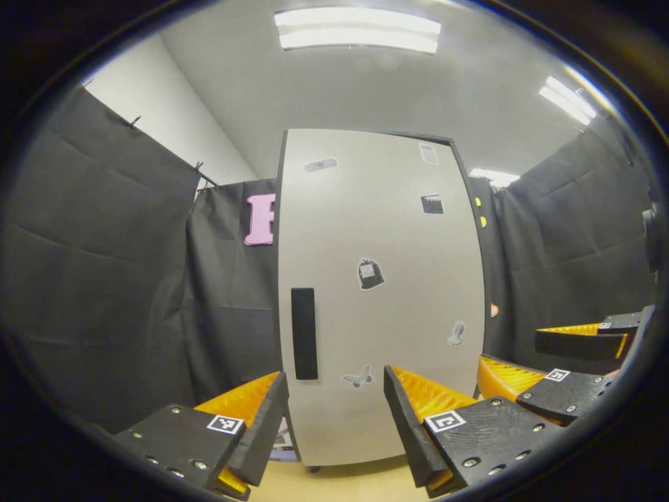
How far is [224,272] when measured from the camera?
106.9 cm

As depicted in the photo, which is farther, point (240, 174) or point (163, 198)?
point (240, 174)

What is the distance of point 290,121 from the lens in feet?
7.25

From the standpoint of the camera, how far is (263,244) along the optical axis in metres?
1.17

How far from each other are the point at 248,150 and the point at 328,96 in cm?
152.5

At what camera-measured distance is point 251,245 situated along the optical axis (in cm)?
116.7

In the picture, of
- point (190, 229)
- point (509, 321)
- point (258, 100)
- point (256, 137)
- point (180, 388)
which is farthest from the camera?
point (256, 137)

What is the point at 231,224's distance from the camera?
1.21 metres

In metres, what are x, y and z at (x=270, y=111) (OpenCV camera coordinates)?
(-0.719, -1.812, 1.994)

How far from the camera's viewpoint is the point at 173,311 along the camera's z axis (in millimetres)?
876

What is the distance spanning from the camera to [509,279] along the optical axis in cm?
95.3

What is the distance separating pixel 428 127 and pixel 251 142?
2.29 meters

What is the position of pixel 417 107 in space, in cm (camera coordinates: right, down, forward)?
(89.0, -174.6, 179.1)

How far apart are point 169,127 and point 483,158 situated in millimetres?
3751

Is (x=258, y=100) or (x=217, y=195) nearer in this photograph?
(x=217, y=195)

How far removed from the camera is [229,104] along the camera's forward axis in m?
1.78

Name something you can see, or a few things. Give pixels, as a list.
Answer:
- tall pale cabinet door (378, 293)

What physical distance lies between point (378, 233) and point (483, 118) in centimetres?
264.9
